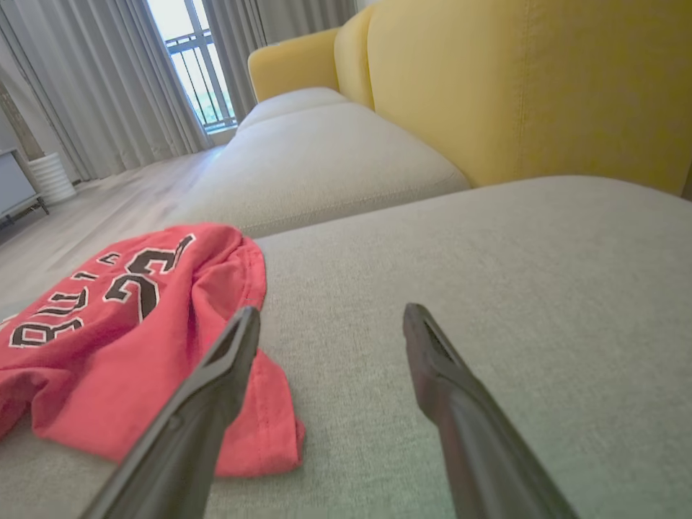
The z-distance from the camera to point (65, 55) is 9.8 ft.
The range from the camera to point (304, 223) is 1.9 ft.
The actual distance between point (207, 30) and point (123, 63) is close to 2.6 ft.
Judging by eye, point (207, 30) is 10.5 ft from the camera.
The direct distance between point (406, 465) and point (65, 55) works out to 13.7 ft.
From the viewpoint of this photo, point (651, 300) is 0.7 ft away.
The distance between the camera and point (406, 465) comes out to 0.5 ft.
The z-distance from the camera to point (36, 104) is 10.0 ft.
